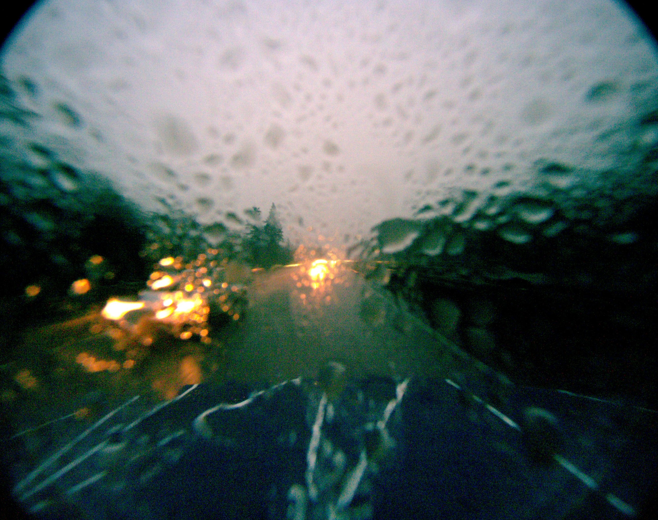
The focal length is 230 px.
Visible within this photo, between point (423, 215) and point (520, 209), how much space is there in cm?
2866

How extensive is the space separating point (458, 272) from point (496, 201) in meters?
48.8

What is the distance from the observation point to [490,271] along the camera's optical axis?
19.1 feet

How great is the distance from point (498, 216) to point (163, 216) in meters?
90.1

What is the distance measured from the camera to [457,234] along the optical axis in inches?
2118

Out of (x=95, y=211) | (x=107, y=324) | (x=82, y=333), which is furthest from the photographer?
(x=95, y=211)

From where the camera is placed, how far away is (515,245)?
1515 inches

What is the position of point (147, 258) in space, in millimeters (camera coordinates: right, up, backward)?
(-34245, 785, -43253)

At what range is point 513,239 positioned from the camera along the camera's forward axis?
3894cm

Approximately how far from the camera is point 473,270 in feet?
21.7

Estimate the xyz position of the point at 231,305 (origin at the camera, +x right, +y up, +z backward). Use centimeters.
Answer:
(-285, -124, -667)

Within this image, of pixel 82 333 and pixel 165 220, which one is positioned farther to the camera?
pixel 165 220

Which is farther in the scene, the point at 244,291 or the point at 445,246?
the point at 445,246

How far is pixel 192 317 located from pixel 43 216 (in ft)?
102

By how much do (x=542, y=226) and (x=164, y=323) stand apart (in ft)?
167

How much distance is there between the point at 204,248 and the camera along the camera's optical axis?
155ft

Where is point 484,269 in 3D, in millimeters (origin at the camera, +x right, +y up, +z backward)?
(4111, -191, -6156)

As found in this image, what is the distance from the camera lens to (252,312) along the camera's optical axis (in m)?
7.49

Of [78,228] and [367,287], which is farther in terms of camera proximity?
[78,228]

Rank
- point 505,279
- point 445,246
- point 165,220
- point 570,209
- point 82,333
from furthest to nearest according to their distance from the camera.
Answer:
point 165,220, point 445,246, point 570,209, point 82,333, point 505,279

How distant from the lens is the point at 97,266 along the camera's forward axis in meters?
21.0

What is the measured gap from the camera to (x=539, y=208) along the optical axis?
39.2m

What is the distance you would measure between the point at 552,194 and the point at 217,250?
251ft
